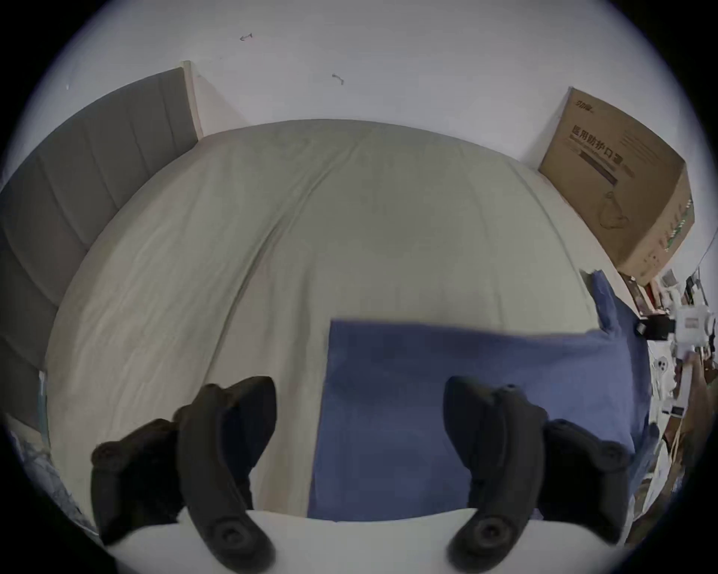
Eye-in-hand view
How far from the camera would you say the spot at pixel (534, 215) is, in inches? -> 13.4in.
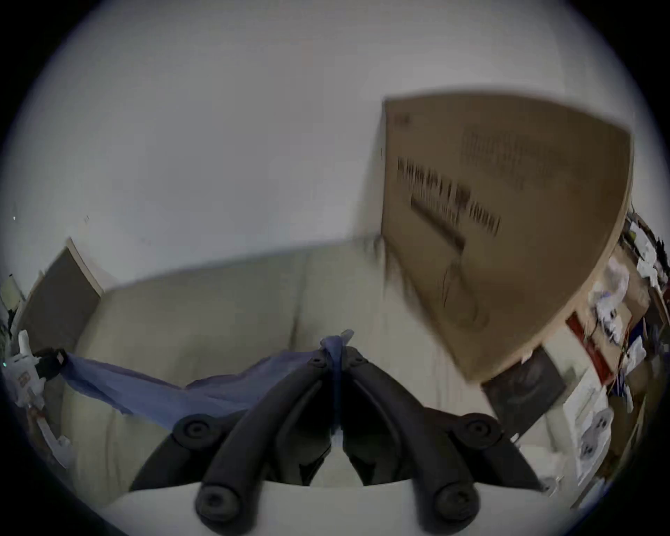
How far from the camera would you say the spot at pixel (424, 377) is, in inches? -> 12.4in.
